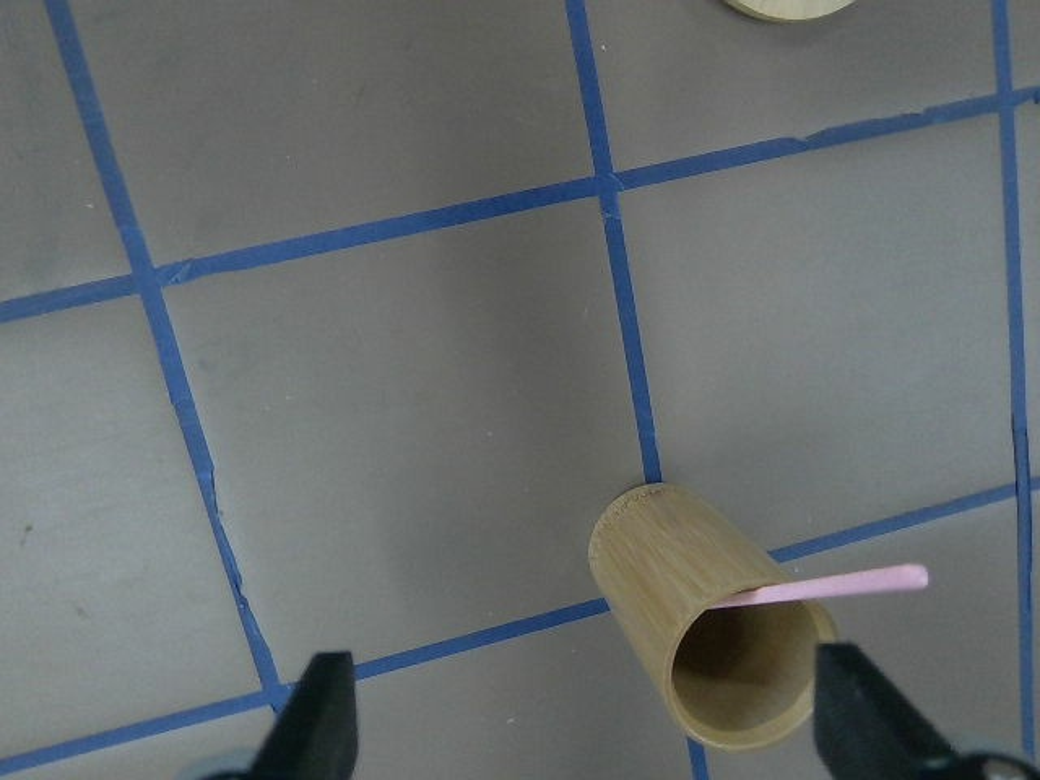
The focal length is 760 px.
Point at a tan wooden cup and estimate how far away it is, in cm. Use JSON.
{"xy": [732, 670], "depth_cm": 38.1}
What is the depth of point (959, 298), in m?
0.448
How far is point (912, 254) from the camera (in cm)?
43.7
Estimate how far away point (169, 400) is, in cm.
38.7
